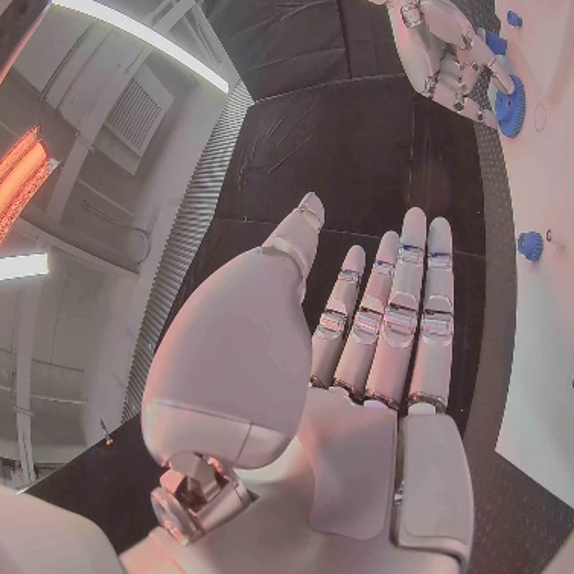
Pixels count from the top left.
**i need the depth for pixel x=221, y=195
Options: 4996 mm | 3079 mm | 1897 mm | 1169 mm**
1169 mm

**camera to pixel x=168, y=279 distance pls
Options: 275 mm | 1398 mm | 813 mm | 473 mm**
1398 mm

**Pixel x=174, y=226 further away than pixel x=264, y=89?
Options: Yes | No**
Yes

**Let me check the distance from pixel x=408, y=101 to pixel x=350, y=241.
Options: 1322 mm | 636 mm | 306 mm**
636 mm

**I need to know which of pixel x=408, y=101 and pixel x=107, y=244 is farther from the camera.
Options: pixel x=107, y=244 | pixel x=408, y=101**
pixel x=107, y=244

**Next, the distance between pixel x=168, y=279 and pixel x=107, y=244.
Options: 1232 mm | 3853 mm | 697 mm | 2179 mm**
697 mm

